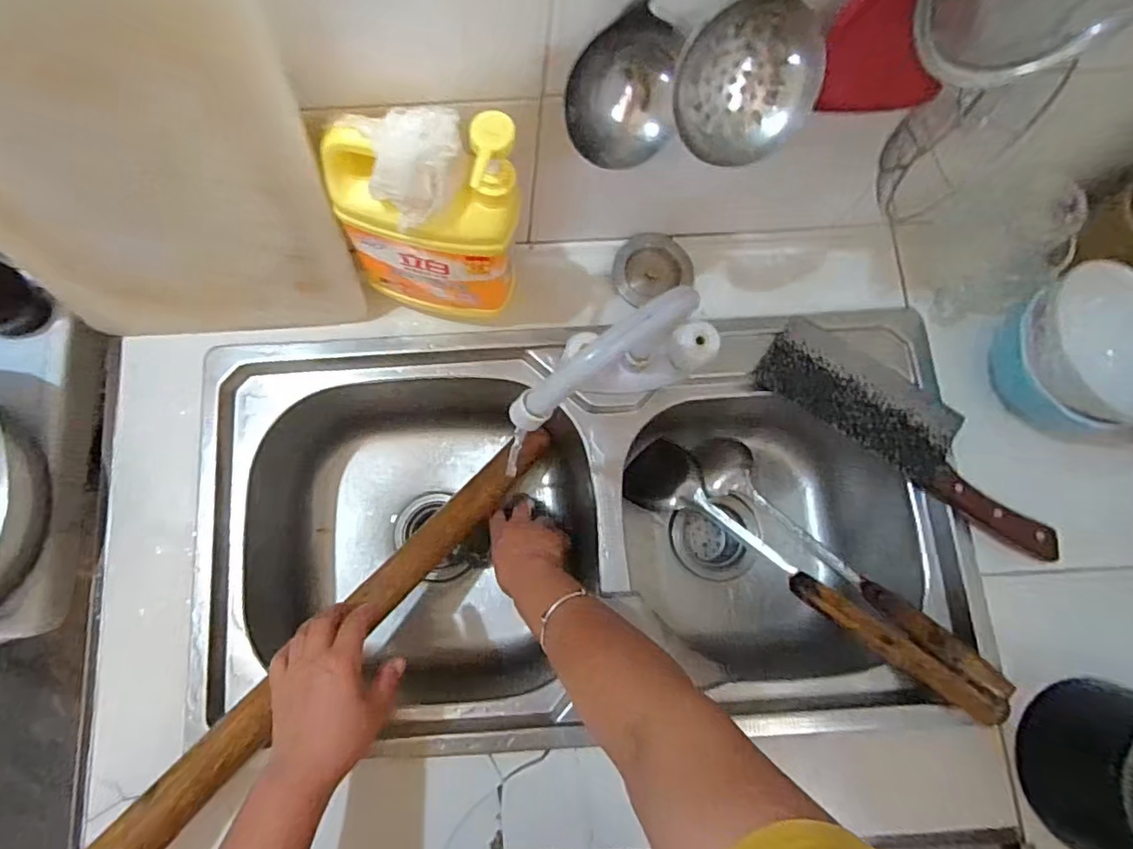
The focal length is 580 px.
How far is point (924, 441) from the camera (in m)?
0.553
